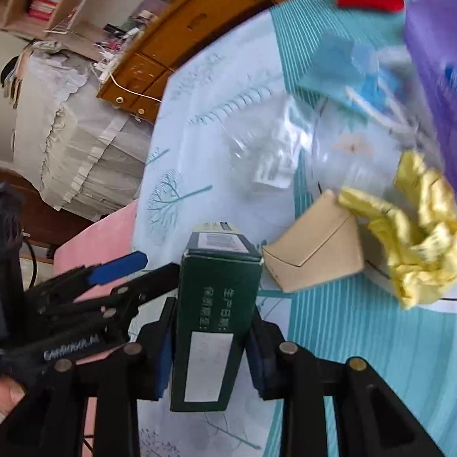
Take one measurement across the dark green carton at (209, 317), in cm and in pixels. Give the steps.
Physical size ≈ 2.9 cm
Edges: (177, 315), (250, 321)
Size in pixels = √((250 − 177)² + (321 − 315)²) = 73 px
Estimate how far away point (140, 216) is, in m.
0.322
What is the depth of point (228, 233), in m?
0.124
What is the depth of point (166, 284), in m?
0.157
